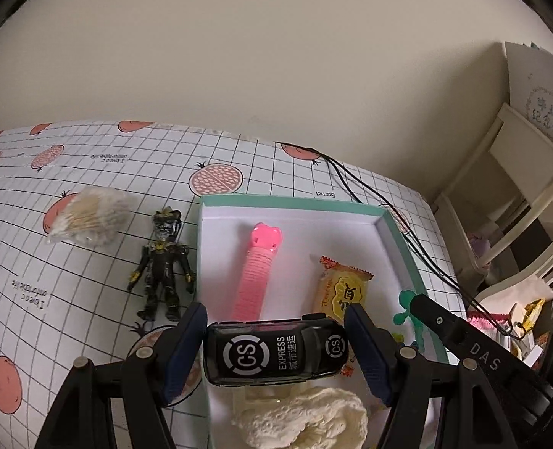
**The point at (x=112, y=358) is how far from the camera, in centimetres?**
roughly 12.8 cm

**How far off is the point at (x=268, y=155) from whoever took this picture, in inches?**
roughly 13.4 in

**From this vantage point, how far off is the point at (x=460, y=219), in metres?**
roughly 0.464 m

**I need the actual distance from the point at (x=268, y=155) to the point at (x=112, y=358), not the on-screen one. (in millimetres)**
roughly 318 mm

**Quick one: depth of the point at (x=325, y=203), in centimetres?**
roughly 26.1 cm

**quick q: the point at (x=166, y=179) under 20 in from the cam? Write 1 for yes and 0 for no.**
1

